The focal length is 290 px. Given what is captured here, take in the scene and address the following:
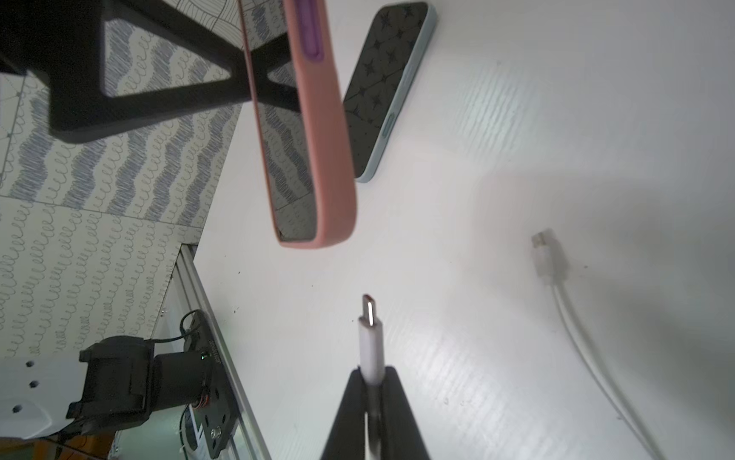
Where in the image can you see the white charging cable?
[371, 343]

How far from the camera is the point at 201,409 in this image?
1.305ft

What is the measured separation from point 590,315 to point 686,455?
54mm

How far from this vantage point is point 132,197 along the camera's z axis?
0.54m

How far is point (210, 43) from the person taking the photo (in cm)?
12.7

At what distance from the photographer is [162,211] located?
58.5 cm

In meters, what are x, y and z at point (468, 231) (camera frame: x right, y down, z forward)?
(0.067, 0.001, 0.188)

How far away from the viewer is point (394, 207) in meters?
0.23

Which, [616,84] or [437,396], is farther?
[437,396]

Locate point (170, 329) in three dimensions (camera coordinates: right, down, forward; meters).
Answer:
(-0.391, 0.182, 0.574)

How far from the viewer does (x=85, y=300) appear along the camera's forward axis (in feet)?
1.83

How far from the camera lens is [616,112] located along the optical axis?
0.476ft

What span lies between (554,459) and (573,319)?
6.4cm

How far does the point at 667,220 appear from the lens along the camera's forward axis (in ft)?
0.42

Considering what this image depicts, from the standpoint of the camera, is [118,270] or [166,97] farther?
[118,270]

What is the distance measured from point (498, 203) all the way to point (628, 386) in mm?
101

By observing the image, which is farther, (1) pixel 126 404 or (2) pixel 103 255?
(2) pixel 103 255

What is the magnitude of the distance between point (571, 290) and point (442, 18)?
0.706 ft
